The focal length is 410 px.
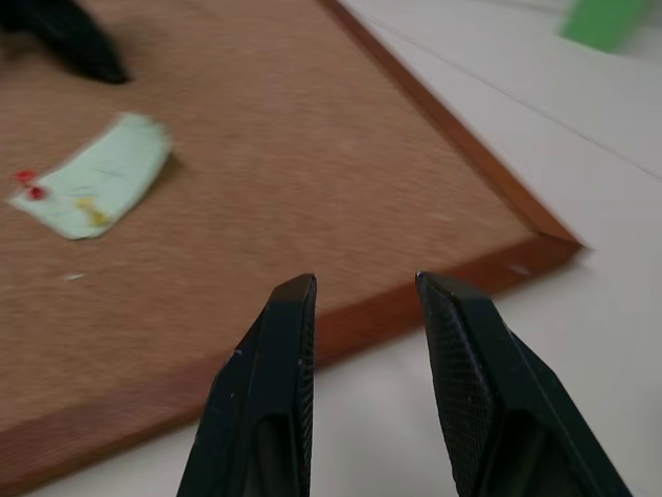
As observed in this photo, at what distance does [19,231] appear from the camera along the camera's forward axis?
0.609ft

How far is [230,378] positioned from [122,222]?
6.17 inches

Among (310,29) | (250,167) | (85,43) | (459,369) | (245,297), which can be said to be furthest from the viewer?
(310,29)

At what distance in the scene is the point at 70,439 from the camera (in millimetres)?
134

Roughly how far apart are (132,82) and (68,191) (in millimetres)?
103

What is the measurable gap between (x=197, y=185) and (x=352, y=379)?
128 mm

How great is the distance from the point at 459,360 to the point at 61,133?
0.251 m

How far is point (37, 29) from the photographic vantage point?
252 mm

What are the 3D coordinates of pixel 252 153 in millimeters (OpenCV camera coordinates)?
(-44, -54, 232)

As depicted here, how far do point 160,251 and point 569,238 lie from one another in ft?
0.658

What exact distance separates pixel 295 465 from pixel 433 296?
44 mm

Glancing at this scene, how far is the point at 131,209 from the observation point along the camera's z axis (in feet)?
0.656

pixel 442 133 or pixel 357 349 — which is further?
pixel 442 133

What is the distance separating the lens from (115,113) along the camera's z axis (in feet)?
0.802

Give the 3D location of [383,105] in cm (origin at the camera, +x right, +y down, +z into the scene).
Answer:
(3.5, -9.5, 27.4)

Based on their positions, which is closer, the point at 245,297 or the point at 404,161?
the point at 245,297

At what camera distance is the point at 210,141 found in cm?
23.5

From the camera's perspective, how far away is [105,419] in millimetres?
139

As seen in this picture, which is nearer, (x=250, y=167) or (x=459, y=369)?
(x=459, y=369)

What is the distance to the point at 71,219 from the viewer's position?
19.2cm

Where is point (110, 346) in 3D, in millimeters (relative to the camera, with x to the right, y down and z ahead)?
(-85, 38, 157)

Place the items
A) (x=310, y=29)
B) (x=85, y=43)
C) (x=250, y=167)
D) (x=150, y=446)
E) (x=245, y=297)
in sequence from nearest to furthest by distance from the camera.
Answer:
1. (x=150, y=446)
2. (x=245, y=297)
3. (x=250, y=167)
4. (x=85, y=43)
5. (x=310, y=29)

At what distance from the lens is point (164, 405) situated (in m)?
0.144
